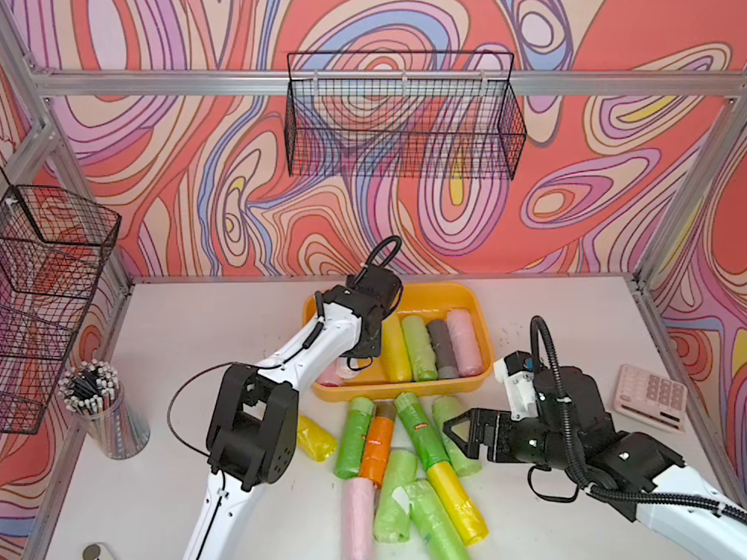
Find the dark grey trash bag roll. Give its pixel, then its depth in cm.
(444, 359), 104.1 cm
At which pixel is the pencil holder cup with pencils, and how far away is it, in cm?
(91, 389), 87.2 cm
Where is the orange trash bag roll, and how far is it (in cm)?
(373, 466), 91.8 cm
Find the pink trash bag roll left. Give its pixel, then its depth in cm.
(359, 495), 86.8 cm
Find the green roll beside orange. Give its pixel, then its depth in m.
(356, 431), 0.949 m
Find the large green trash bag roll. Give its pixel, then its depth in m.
(448, 553), 0.814 m
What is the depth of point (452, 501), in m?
0.86
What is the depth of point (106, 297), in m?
1.20
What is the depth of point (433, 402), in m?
1.00
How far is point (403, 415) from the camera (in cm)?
97.1
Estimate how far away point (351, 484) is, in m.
0.88
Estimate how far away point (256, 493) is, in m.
0.64
